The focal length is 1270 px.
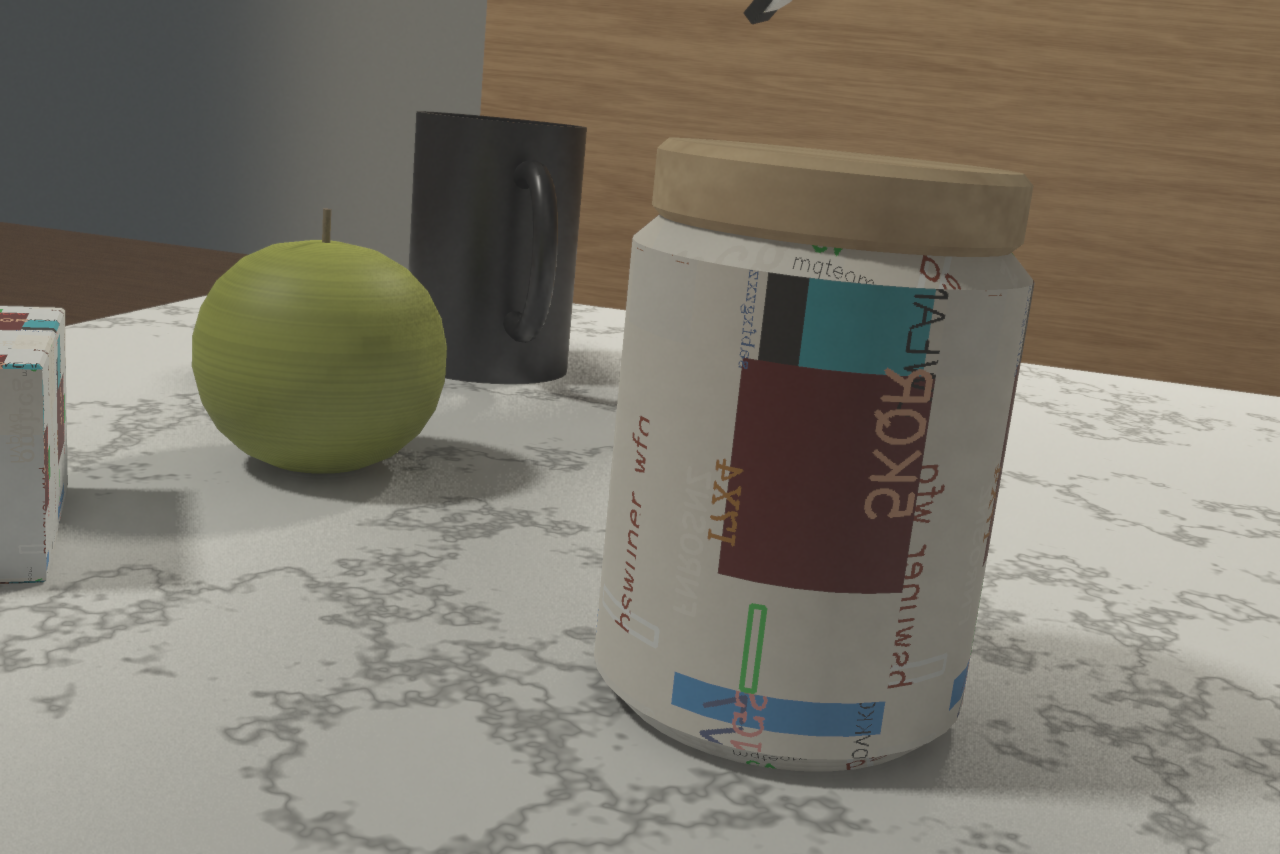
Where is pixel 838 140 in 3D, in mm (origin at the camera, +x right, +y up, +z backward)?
(157, 227, -1009)

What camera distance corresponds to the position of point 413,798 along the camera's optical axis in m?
0.23

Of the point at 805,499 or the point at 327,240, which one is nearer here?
the point at 805,499

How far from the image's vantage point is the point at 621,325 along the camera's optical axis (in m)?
0.72

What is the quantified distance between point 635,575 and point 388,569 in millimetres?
102

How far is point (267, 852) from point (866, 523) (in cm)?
11.5

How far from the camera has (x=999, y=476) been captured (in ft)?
0.82

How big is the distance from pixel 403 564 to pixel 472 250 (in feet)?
0.74

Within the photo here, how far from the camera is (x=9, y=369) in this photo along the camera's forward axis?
284 mm

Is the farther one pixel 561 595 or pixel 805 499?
pixel 561 595

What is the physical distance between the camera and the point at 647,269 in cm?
24.1

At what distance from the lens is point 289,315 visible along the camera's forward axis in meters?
0.36

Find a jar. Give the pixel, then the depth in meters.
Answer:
(809, 448), 0.225 meters

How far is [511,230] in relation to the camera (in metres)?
0.53

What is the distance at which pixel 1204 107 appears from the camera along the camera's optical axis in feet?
3.09

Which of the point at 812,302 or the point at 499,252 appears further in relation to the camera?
the point at 499,252

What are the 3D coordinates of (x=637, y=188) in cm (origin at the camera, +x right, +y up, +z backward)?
(-0.2, 19.8, -105.5)

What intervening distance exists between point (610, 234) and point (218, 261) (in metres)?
4.58
